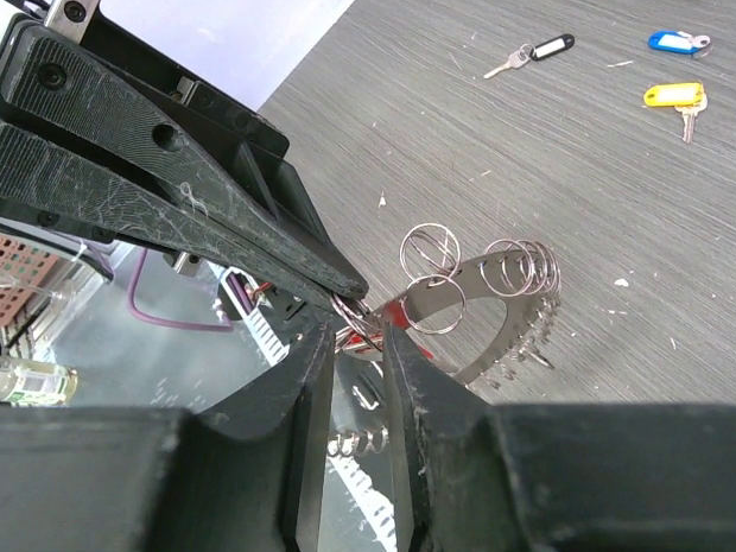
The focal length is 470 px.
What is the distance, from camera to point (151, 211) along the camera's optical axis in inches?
5.85

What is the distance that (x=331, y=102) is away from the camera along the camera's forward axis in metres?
0.679

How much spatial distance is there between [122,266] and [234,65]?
38.3 centimetres

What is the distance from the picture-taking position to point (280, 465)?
2.75 inches

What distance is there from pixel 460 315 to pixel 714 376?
21.0 centimetres

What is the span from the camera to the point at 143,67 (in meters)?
0.169

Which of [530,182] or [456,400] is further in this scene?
[530,182]

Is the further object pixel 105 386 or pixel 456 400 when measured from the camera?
pixel 105 386

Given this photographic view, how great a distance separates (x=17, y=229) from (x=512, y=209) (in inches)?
28.18

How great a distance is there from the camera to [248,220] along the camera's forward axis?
0.495 ft

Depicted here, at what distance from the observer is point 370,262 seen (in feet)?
1.818

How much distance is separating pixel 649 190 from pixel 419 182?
239 mm

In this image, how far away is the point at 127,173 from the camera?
0.148 metres

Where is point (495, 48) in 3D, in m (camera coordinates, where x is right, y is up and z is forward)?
(0.156, 0.279, 0.570)

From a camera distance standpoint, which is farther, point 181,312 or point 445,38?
point 181,312

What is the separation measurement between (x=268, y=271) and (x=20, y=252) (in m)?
0.904

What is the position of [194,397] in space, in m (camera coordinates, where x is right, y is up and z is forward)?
(-0.230, -0.160, 0.612)

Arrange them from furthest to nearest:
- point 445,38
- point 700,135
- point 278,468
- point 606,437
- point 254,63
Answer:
1. point 254,63
2. point 445,38
3. point 700,135
4. point 278,468
5. point 606,437

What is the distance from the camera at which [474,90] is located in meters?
0.565

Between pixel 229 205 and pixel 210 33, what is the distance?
2.179 ft

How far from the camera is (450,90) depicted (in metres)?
0.582

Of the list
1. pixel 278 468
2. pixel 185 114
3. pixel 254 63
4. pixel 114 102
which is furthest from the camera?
pixel 254 63

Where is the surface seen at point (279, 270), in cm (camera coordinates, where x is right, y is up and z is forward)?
(-2.9, 0.2, 15.5)
